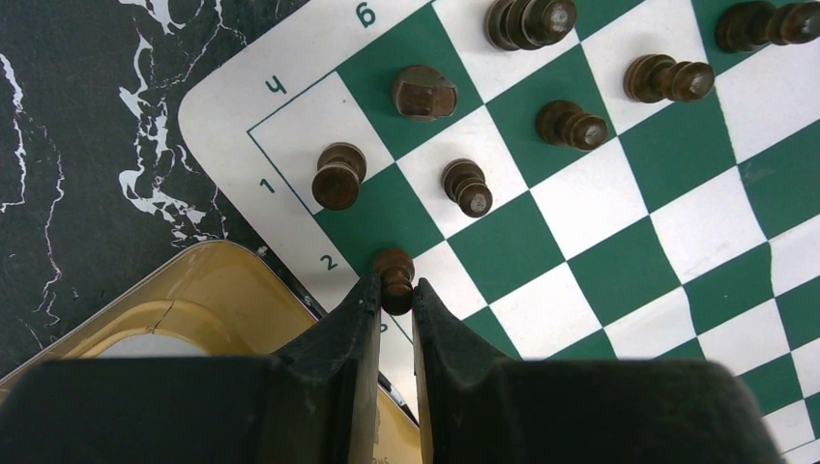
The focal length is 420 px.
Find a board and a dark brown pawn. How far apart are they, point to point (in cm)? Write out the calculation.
Board: pixel (639, 255), depth ≈ 17.2 cm
Dark brown pawn: pixel (658, 79), depth ≈ 13.2 cm
Difference across the image ≈ 6.0 cm
Depth difference = 17.2 - 13.2 = 4.0 cm
Total distance = √(difference across the image² + depth difference²) = √(6.0² + 4.0²) = 7.2 cm
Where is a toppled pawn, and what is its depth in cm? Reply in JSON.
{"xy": [568, 126], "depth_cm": 13.1}
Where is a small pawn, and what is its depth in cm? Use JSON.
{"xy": [394, 268], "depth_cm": 15.2}
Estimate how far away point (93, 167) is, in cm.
14.5
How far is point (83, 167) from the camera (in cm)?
14.5
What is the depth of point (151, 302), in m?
0.12
